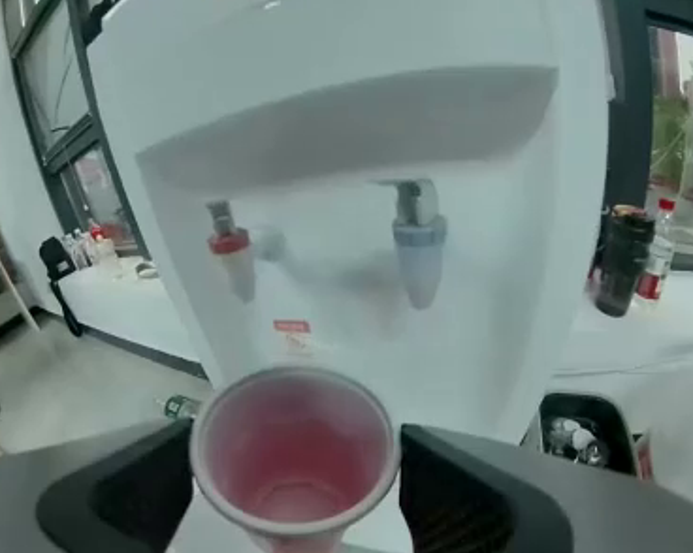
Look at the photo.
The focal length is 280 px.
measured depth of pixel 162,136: 14.5cm
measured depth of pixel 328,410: 9.4cm
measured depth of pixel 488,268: 17.2cm
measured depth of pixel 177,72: 12.3cm
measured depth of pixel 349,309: 21.9cm
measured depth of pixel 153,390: 93.2cm
